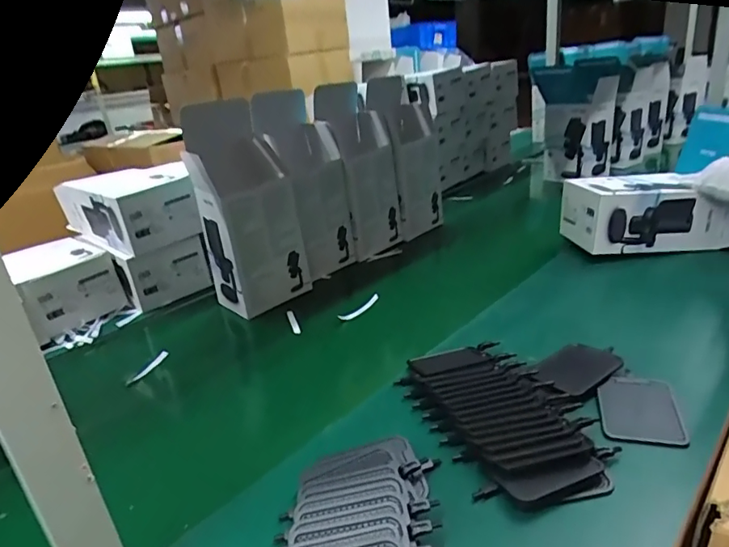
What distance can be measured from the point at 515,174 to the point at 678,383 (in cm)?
129.3

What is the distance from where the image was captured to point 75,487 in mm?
357

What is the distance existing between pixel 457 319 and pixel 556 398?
750 mm

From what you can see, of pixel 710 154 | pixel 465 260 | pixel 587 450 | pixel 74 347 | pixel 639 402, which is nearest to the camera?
pixel 587 450

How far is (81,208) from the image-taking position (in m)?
1.001

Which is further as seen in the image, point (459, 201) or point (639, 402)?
point (459, 201)

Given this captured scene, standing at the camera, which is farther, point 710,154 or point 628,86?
point 628,86

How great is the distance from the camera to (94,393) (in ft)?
2.958

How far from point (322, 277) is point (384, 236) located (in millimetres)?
209

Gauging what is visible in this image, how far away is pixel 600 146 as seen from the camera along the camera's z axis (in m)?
1.416

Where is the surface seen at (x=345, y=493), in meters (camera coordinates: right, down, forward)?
(-0.018, 0.206, 0.466)

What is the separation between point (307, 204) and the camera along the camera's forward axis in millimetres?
993

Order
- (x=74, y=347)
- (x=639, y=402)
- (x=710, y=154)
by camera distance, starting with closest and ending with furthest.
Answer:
(x=639, y=402) → (x=74, y=347) → (x=710, y=154)

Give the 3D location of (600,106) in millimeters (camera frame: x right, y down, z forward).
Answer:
(693, -489, 1462)

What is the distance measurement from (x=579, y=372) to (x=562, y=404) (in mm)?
80

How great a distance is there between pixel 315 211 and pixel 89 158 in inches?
60.25

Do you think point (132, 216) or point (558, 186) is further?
point (558, 186)

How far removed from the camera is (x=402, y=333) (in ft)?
4.116

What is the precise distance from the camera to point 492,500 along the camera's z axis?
0.464 meters

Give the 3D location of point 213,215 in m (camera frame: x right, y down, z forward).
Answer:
(-0.263, -0.101, 0.870)

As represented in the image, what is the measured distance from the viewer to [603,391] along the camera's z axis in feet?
1.911

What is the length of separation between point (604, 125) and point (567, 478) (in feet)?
4.175

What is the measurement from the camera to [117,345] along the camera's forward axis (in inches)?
36.42
